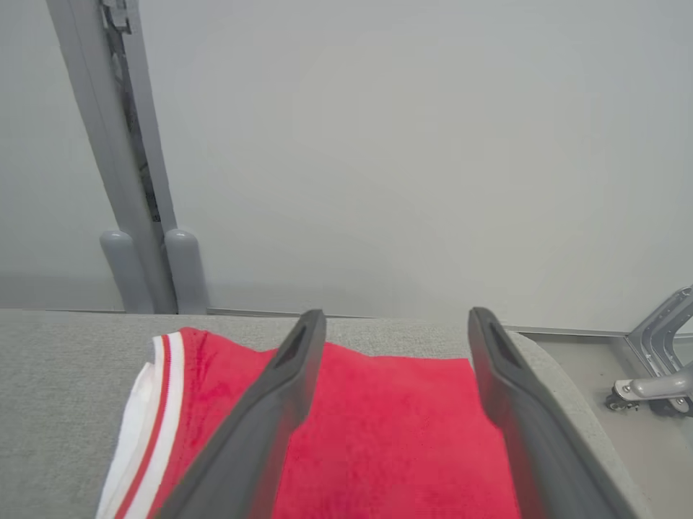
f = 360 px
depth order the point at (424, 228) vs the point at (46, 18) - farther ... the point at (424, 228)
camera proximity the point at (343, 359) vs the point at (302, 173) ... the point at (343, 359)
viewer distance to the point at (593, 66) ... 37.7 centimeters
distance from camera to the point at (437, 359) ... 25.7 centimeters
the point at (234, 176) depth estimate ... 45.7 centimeters
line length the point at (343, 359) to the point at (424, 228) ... 34.1 centimeters
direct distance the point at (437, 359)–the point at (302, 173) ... 29.4 centimeters
